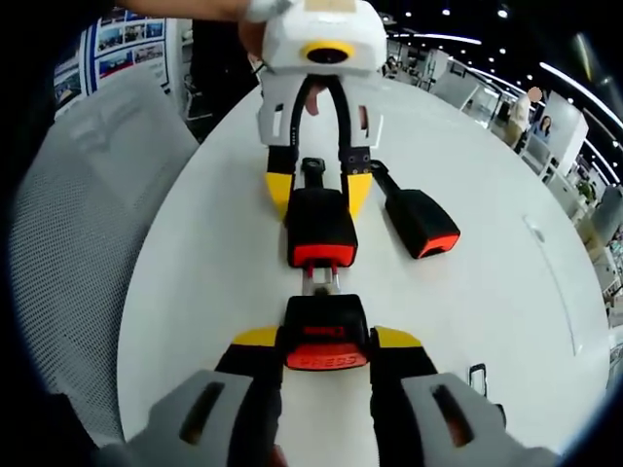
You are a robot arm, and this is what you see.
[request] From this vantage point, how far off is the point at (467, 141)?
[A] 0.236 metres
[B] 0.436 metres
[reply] B
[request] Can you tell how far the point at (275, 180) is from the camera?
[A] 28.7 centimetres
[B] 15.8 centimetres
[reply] B
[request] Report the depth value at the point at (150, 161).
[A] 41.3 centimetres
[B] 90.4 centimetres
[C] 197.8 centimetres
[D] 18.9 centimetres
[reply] D
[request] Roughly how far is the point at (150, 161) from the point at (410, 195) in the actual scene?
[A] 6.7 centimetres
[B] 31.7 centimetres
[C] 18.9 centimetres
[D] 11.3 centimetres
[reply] B
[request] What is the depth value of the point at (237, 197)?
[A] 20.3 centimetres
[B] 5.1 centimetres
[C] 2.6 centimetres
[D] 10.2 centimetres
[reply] A
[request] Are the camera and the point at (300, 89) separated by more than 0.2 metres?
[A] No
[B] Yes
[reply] A
